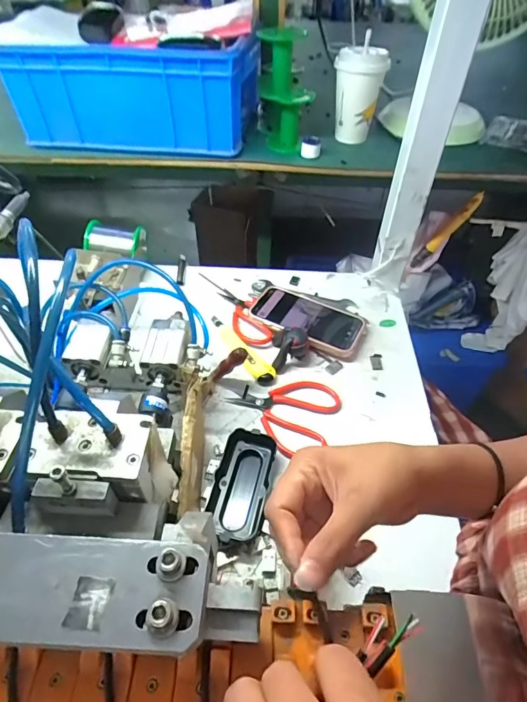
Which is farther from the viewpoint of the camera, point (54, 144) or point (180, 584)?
point (54, 144)

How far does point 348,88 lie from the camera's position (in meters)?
0.63

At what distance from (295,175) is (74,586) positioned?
58.7 cm

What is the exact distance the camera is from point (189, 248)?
5.971 feet

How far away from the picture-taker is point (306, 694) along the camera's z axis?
161 millimetres

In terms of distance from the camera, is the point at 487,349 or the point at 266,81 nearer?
the point at 266,81

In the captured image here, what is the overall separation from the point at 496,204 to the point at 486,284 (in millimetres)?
279

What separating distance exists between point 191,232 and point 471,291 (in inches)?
47.29

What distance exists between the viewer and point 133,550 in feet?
0.61

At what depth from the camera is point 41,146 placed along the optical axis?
616 millimetres

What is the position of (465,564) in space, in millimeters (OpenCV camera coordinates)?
(162, 172, 336)

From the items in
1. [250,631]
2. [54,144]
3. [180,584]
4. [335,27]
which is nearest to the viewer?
[180,584]

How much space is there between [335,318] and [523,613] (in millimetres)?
398

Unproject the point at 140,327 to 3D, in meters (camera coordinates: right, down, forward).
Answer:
(-0.171, -0.032, 0.578)

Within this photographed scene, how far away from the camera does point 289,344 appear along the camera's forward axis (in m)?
0.51

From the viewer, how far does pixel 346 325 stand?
560 millimetres

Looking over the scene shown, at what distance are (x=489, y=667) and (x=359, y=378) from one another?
321 millimetres

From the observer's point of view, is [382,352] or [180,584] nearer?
[180,584]

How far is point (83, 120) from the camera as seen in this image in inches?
23.27

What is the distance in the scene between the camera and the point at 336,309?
59.2 cm

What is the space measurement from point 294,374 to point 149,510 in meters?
0.30

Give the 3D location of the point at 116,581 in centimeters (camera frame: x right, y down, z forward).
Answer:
(-6.2, 9.8, 17.8)

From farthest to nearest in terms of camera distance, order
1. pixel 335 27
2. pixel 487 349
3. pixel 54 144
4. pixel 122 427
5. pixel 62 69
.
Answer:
pixel 335 27, pixel 487 349, pixel 54 144, pixel 62 69, pixel 122 427
